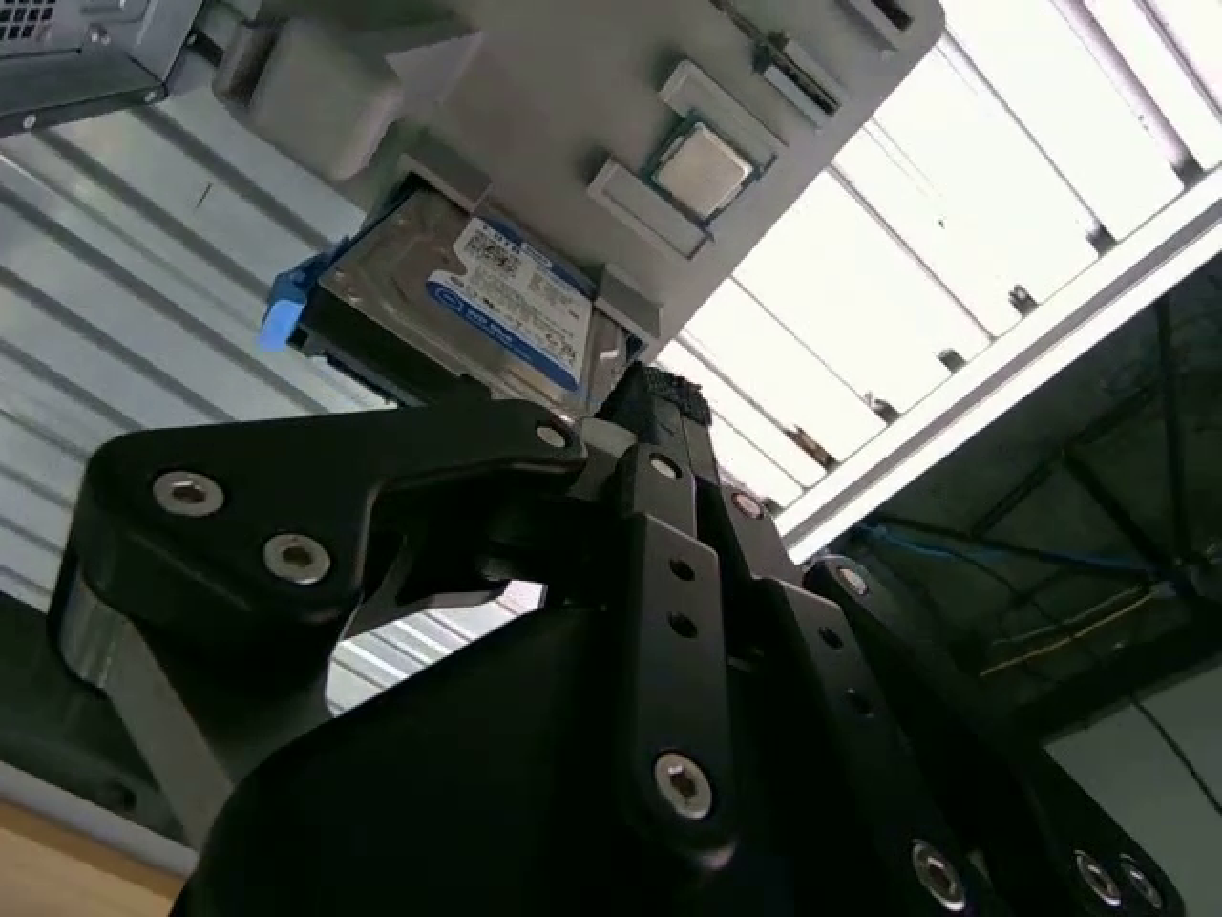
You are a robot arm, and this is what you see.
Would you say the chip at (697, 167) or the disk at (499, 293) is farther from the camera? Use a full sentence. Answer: As for the chip at (697, 167) and the disk at (499, 293), the farther away is the chip.
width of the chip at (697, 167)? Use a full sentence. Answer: Measured across, the chip at (697, 167) comes to 3.3 centimetres.
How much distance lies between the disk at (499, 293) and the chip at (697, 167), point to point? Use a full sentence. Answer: The disk at (499, 293) and the chip at (697, 167) sit about 10.7 centimetres from each other.
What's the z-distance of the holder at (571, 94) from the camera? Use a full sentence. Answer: The z-distance from the camera to the holder at (571, 94) is 30.7 centimetres.
